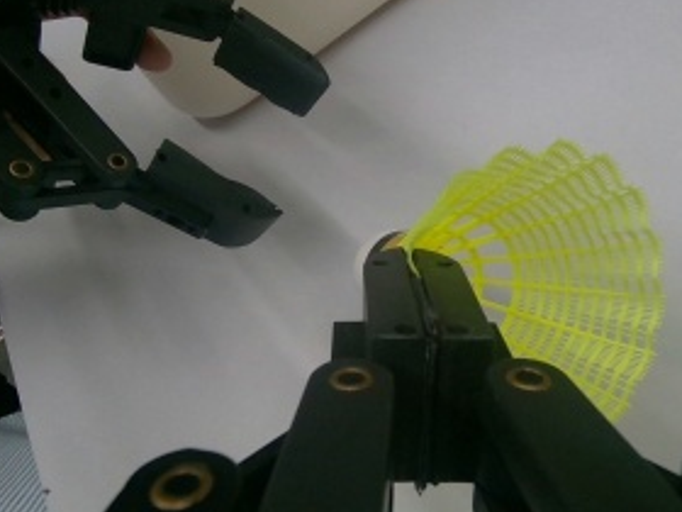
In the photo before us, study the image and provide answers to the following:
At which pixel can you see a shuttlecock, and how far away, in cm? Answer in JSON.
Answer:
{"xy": [566, 269], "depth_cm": 15.0}

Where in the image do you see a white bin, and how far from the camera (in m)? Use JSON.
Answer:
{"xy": [337, 3], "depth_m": 0.275}

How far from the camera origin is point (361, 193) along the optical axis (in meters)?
0.23

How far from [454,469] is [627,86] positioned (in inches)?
7.77

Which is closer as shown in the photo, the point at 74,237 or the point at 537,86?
the point at 537,86

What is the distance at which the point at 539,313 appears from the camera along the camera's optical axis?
0.508ft

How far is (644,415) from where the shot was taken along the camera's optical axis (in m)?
0.15

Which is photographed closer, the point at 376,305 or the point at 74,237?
the point at 376,305

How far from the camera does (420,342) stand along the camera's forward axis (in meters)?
0.08

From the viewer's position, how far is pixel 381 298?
94mm

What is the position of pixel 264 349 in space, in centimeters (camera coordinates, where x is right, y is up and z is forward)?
(-3.0, -3.7, 20.8)

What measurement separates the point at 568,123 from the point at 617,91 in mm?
25

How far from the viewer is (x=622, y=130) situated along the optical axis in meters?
0.20

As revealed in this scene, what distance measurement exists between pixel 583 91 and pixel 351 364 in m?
0.20

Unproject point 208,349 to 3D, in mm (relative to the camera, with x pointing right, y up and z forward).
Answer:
(-54, -38, 218)

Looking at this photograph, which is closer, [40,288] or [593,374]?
[593,374]

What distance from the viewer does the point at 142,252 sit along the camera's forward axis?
26.3 cm

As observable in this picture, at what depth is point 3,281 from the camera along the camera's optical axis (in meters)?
0.29

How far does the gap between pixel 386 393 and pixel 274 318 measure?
14.9cm
